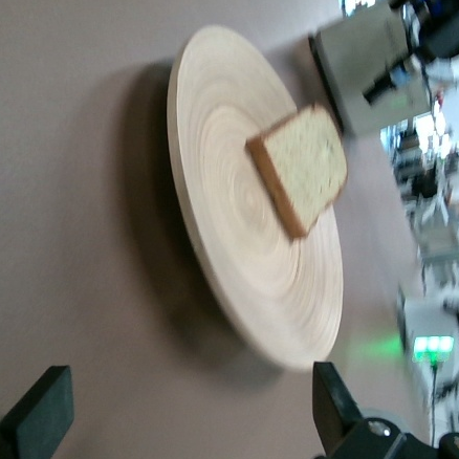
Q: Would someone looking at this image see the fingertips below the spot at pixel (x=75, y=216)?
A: Yes.
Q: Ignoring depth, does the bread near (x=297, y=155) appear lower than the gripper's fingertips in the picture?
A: No.
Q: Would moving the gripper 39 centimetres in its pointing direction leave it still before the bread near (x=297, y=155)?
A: no
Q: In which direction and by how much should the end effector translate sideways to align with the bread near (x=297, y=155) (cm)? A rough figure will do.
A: Should be 9 centimetres right.
